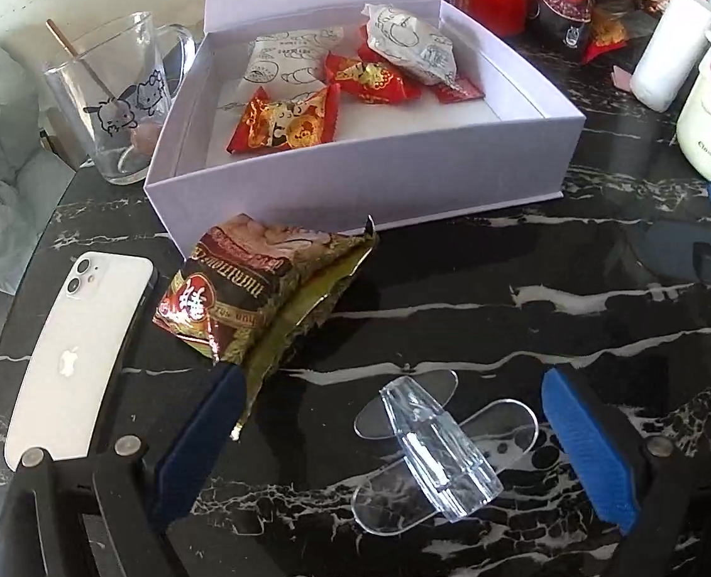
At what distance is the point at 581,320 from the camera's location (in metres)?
0.163

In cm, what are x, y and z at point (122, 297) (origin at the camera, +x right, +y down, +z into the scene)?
(-12.7, 0.8, 18.2)

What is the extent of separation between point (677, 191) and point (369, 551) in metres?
0.297

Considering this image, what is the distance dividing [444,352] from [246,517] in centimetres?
11.0

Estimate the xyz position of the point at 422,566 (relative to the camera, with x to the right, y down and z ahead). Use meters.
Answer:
(0.021, 0.105, 0.116)

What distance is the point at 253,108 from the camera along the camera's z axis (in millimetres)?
231

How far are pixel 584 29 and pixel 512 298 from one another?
13.37 inches

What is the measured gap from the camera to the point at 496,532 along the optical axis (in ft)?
0.390

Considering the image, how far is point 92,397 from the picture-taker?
15.2 centimetres

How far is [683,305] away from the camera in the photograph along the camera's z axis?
6.20 inches

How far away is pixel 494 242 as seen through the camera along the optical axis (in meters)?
0.192

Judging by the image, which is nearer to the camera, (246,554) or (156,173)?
(246,554)

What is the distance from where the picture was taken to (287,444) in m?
0.146

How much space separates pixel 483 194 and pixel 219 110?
0.223 meters

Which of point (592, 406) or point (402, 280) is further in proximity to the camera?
point (402, 280)

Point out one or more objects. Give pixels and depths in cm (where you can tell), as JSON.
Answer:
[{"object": "white phone", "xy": [75, 353], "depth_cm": 16.5}, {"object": "brown snack packet", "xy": [258, 289], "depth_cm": 13.5}, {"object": "lavender box", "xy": [358, 189], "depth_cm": 17.5}, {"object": "clear plastic stand", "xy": [427, 447]}, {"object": "glass mug", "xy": [113, 101]}]

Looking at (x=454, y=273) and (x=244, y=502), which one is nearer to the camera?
(x=244, y=502)

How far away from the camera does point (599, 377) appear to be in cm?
14.7
